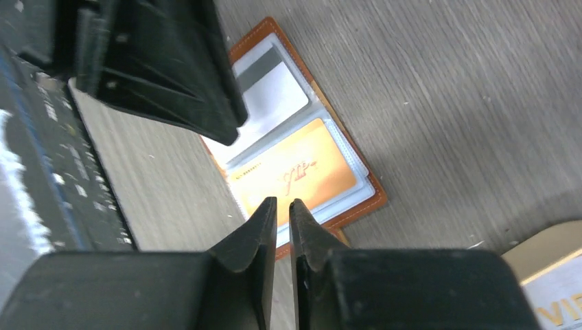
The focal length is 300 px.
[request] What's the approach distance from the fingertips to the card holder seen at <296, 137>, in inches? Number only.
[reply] 2.9
